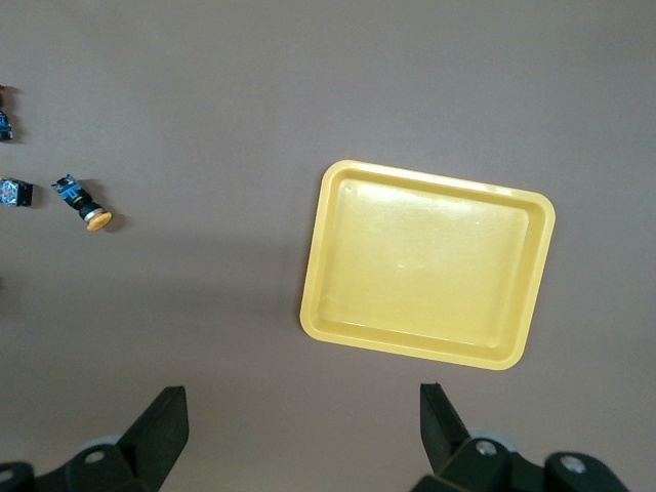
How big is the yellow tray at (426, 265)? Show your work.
True span ≈ 32.7 cm
Opposite edges: (312, 246), (538, 285)
Span in pixels = √((538 - 312)² + (285 - 246)²) = 229 px
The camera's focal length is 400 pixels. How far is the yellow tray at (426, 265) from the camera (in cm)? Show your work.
Depth = focal length × true span / span in pixels = 400 × 32.7 / 229 = 57.1 cm
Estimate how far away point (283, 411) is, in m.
0.621
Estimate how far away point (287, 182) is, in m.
0.580
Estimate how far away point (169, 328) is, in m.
0.610
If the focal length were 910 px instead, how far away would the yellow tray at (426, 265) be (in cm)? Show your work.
Depth = focal length × true span / span in pixels = 910 × 32.7 / 229 = 129.9 cm
